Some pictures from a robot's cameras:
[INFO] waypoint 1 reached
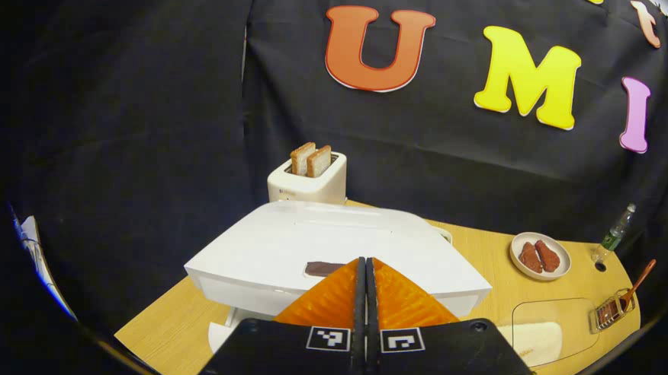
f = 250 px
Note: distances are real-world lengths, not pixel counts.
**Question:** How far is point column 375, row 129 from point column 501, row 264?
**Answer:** 52.1cm

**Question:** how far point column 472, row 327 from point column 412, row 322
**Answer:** 2.5cm

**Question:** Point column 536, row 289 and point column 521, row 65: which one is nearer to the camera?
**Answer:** point column 536, row 289

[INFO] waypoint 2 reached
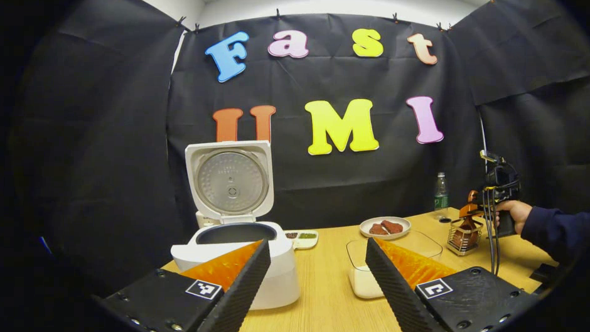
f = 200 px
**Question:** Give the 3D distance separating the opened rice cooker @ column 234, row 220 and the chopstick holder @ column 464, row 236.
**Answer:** 62.3cm

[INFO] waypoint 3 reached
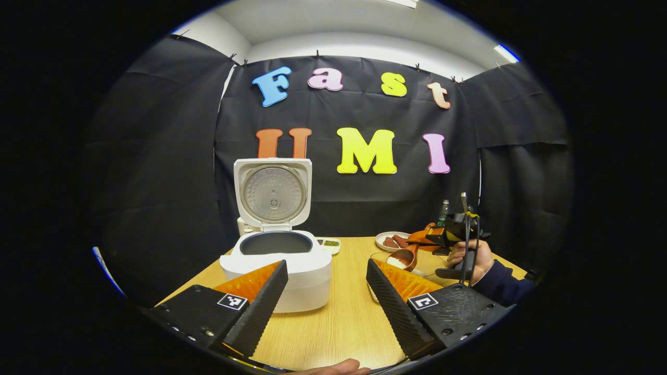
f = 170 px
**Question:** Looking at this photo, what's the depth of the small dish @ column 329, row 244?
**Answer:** 69.9cm

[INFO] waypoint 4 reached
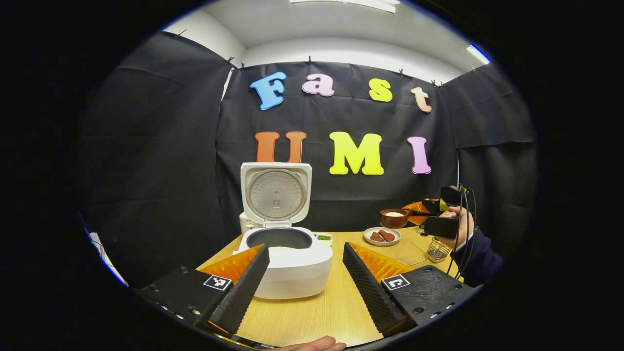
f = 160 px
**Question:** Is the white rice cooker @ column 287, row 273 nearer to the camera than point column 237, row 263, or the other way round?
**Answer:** point column 237, row 263

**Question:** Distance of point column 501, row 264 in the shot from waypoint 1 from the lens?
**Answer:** 44.7cm

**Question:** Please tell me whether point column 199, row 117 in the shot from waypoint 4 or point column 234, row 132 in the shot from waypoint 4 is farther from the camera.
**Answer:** point column 234, row 132 in the shot from waypoint 4

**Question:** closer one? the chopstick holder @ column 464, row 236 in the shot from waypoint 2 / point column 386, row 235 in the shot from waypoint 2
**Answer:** the chopstick holder @ column 464, row 236 in the shot from waypoint 2

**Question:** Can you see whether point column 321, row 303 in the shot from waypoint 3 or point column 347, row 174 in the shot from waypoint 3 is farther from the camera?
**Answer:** point column 347, row 174 in the shot from waypoint 3

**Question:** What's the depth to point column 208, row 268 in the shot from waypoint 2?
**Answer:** 9.9cm

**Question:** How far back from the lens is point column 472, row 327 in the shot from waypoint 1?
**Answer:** 6.1cm

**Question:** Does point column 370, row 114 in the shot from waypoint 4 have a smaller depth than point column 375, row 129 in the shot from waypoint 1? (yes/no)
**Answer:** no

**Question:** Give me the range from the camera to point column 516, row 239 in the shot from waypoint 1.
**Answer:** 49.4cm

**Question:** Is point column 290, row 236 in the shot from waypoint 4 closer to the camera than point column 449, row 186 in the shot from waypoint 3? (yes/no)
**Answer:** yes

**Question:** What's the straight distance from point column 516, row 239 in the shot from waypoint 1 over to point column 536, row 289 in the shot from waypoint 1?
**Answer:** 18.6cm

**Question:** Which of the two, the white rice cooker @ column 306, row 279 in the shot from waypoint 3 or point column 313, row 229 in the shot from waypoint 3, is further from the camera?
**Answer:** point column 313, row 229 in the shot from waypoint 3

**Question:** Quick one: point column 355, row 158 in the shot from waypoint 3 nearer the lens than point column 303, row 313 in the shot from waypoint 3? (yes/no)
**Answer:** no

